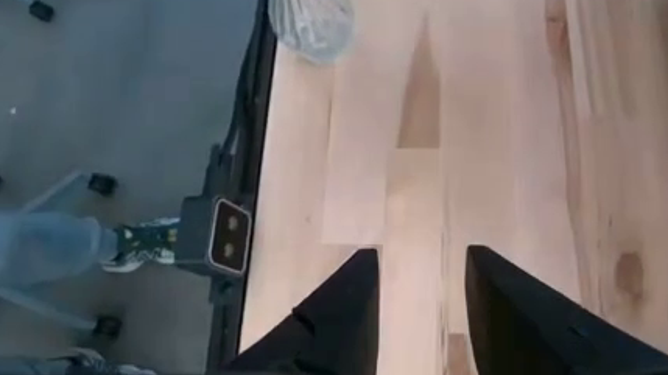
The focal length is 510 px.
[request] What is the distance between the camera and the surface at (522,53) (millimetres)? Reply in plain English.
[reply] I'd estimate 364 mm.
[request] Measure the straight-line distance from the surface at (522,53) to the surface at (441,179). [millimetres] Reply in plain English.
[reply] About 114 mm, straight-line.
[request] Of the surface at (123,361) and the surface at (494,119), which lies nearer to the camera? Reply in plain English.
[reply] The nearer one is the surface at (494,119).
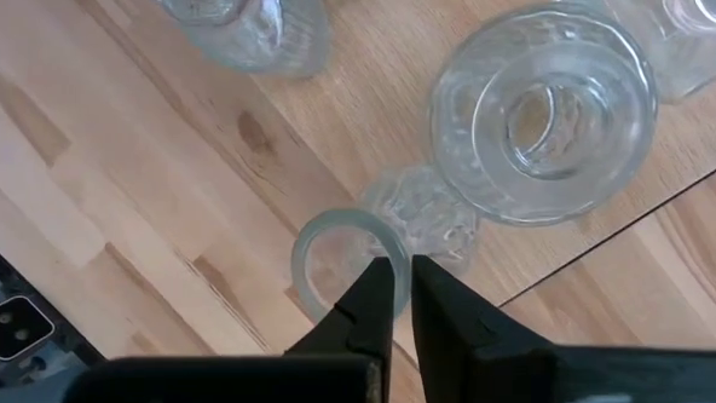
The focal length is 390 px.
[request] What is the distance between the camera and the surface at (249,278) (millimetres)? Reply in plain English.
[reply] I'd estimate 305 mm.
[request] Measure the straight-line distance from the surface at (542,327) to the surface at (650,156). [millimetres] Reply in plain English.
[reply] About 139 mm, straight-line.
[request] Of the surface at (450,52) and the surface at (542,327), which lies nearer to the camera? Reply in plain English.
[reply] The nearer one is the surface at (450,52).
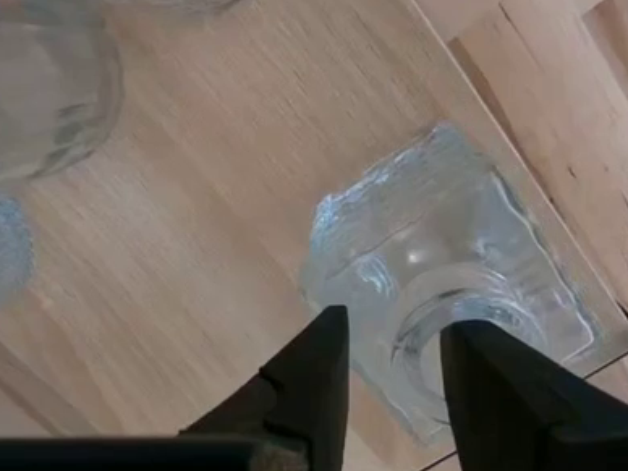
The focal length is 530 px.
[request] What is the distance between the camera and the surface at (140,175) (millimetres)? Reply in plain English.
[reply] I'd estimate 184 mm.
[request] Measure the straight-line distance from the surface at (413,431) to the surface at (2,84). [millimetres] Reply in plain English.
[reply] About 178 mm, straight-line.
[request] Of the surface at (413,431) and the surface at (2,84), which lies nearer to the camera? Reply in plain English.
[reply] The nearer one is the surface at (2,84).
